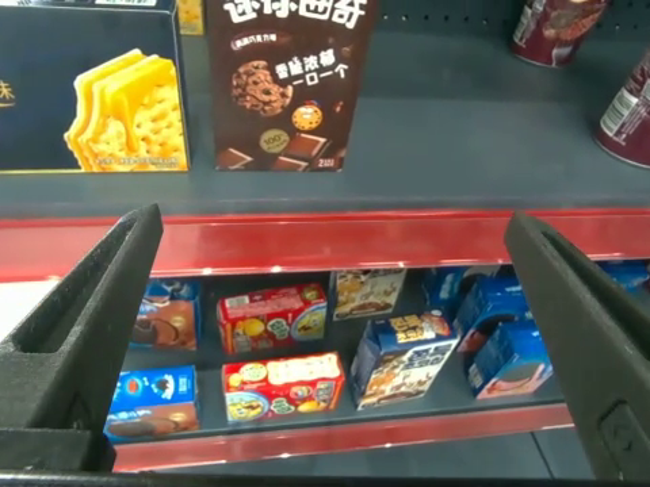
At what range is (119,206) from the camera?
0.881 ft

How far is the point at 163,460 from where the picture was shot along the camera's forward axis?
572mm

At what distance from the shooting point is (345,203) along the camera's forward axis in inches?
11.82

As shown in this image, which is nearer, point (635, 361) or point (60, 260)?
point (635, 361)

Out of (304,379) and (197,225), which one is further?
(304,379)

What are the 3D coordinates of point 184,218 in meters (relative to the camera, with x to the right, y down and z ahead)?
(-0.089, -0.016, 0.276)

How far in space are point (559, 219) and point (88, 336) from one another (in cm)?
33.1

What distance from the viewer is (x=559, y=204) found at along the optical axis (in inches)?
13.18

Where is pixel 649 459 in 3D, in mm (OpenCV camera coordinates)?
(54, 36, 77)

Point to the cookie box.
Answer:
(291,81)

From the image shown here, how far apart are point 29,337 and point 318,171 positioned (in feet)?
0.837

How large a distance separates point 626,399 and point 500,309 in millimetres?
578

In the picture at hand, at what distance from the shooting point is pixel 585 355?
0.095 meters

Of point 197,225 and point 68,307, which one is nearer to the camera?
point 68,307

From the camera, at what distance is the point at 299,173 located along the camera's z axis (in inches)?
12.36

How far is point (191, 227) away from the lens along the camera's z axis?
0.279 metres

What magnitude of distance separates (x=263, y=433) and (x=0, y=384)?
22.08 inches

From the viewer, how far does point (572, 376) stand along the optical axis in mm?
100
